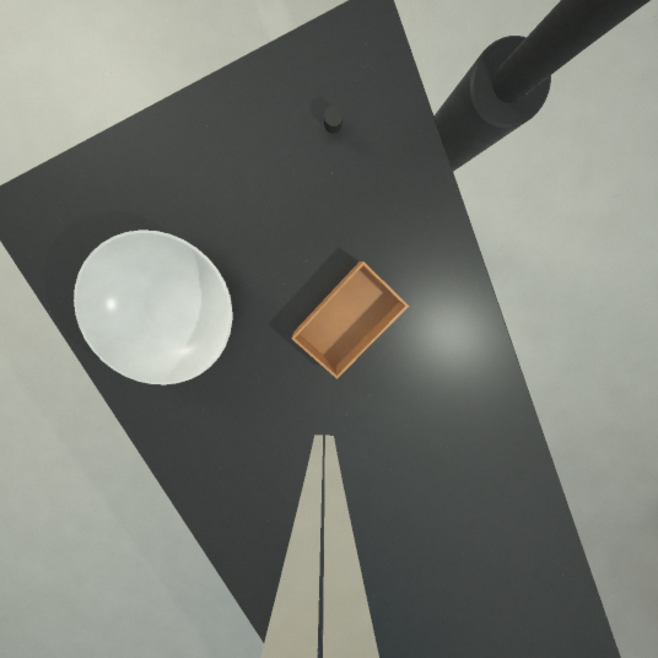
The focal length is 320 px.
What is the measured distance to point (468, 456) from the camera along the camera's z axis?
0.474 metres

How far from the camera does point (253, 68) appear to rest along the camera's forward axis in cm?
36.5

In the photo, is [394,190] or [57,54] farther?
[57,54]

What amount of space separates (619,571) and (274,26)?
7.693 feet

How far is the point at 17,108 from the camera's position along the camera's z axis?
952 mm

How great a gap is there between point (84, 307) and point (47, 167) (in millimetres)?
174

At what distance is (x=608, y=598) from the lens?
1370 mm

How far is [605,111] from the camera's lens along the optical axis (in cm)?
97.6

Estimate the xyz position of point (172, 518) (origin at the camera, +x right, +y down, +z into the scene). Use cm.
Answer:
(-61.0, 73.7, 125.7)

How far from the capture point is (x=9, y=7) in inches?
35.41

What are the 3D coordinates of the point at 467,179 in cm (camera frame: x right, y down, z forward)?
(43.1, -46.7, 101.1)

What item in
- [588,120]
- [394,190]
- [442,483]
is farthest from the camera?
[588,120]

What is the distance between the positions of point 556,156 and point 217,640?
2.247 m

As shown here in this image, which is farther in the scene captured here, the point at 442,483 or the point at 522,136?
the point at 522,136

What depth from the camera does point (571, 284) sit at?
1.085 meters

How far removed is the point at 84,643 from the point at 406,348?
1.994 m

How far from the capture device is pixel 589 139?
992mm
